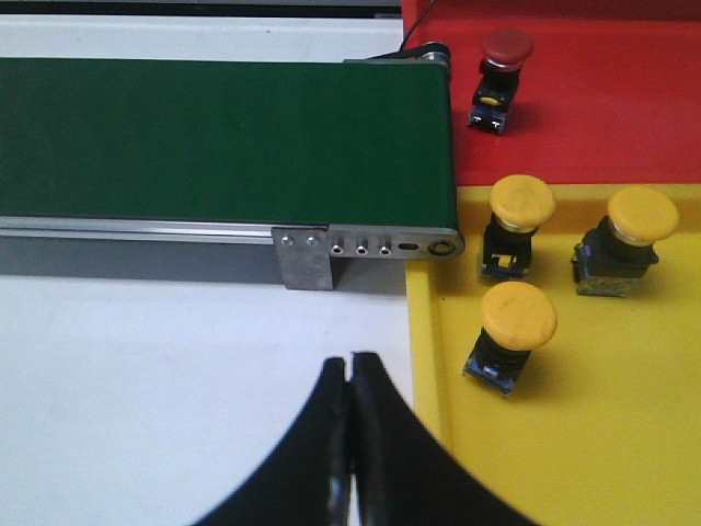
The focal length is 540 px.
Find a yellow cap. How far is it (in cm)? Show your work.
Pixel: (519, 317)
Edges: (481, 316), (555, 316)
Size in the image = 555 - 481 = 74 px
Actual size ≈ 3.6 cm
Distance from the camera = focal length · actual size / size in the image = 540 · 3.6 / 74 = 26.3 cm
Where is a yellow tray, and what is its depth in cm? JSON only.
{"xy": [593, 443], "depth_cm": 30.8}
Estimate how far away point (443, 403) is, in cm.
30.4
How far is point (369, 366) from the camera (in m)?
0.106
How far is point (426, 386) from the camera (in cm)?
30.1
